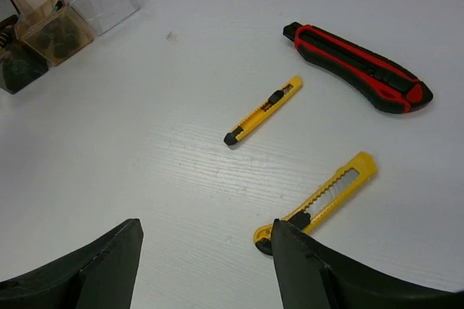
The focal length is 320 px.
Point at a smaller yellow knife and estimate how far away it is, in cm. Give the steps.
Position in the image: (266, 111)
Opposite edges: (226, 144), (301, 79)
Span in the image = sqrt((301 - 226)^2 + (144 - 79)^2) = 99 px
Physical span: about 10.1 cm
Depth = focal length * physical span / span in the image = 320 * 10.1 / 99 = 32.6 cm
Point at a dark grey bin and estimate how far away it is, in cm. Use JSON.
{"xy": [2, 71], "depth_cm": 44.7}
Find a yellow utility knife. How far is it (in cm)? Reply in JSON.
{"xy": [331, 194], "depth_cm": 28.6}
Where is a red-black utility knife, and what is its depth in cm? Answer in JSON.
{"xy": [355, 64], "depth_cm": 30.3}
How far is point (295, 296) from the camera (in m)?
0.108
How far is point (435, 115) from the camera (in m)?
0.278
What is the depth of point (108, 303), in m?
0.104
